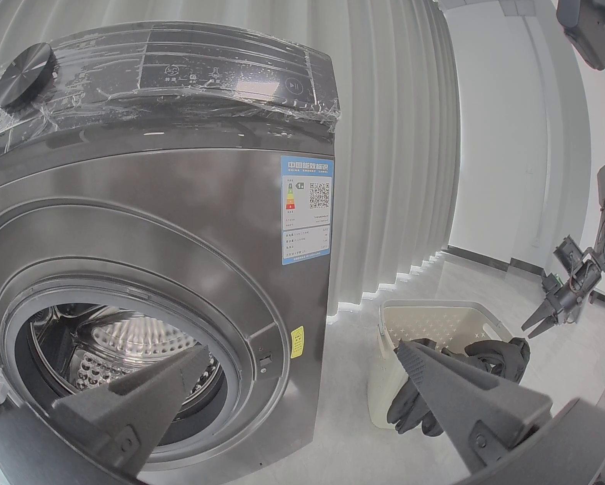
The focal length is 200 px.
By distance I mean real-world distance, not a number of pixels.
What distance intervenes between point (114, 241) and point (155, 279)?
4.9 cm

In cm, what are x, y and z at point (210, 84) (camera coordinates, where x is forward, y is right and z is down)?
(11.9, -6.9, -12.1)

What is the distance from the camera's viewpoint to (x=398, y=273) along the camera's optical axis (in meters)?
1.452

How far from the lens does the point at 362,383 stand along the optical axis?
635mm

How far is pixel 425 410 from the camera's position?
0.298 m

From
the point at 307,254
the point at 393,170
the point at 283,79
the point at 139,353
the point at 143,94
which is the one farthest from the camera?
the point at 393,170

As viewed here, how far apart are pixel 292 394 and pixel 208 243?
292mm

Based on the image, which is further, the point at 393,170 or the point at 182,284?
the point at 393,170

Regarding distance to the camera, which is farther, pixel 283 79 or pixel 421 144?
pixel 421 144

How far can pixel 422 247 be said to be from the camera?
1505mm

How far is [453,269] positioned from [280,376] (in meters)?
1.975

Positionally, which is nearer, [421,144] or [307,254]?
[307,254]

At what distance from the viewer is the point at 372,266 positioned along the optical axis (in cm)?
114.9

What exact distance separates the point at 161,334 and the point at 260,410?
0.336 m

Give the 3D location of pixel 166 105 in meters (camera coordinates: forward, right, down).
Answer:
(0.109, -0.097, -0.099)

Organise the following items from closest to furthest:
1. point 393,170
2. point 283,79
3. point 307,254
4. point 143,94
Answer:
point 143,94 → point 283,79 → point 307,254 → point 393,170

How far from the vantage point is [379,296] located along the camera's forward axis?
48.24 inches

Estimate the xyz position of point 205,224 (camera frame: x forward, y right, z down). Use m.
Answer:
(0.156, -0.080, -0.016)

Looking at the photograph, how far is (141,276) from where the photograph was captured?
143 millimetres

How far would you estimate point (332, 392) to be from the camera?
60.2cm

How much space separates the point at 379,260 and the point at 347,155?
0.660 m

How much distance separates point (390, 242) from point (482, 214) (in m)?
1.398

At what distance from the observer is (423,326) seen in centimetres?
57.8
